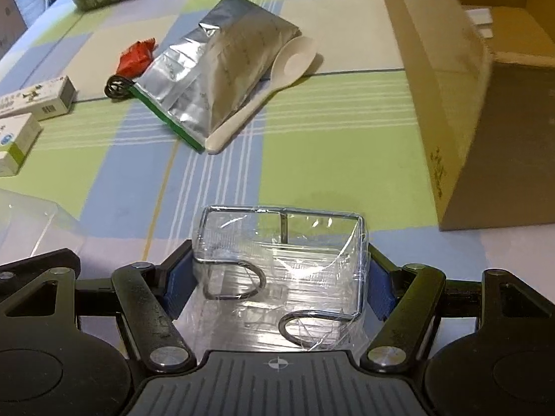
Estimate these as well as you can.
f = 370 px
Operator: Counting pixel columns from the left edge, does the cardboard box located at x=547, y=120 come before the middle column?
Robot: No.
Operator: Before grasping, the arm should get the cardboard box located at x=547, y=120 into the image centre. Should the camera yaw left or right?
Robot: Right.
